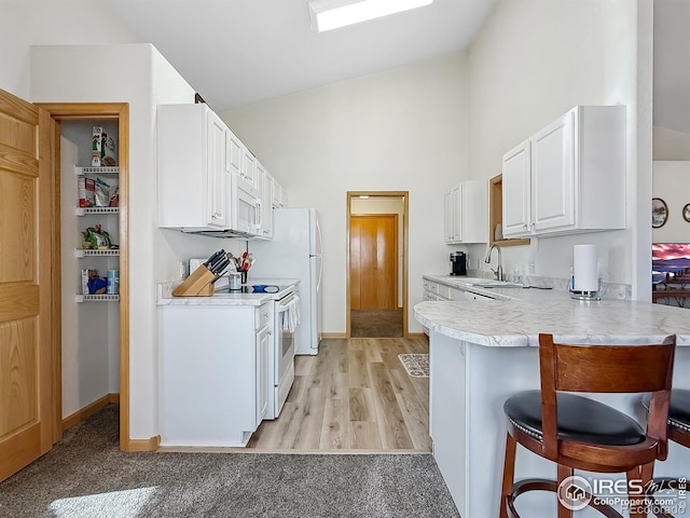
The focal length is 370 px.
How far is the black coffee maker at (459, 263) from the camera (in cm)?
512.5
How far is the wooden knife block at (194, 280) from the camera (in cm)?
237.9
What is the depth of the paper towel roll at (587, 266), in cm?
218.9
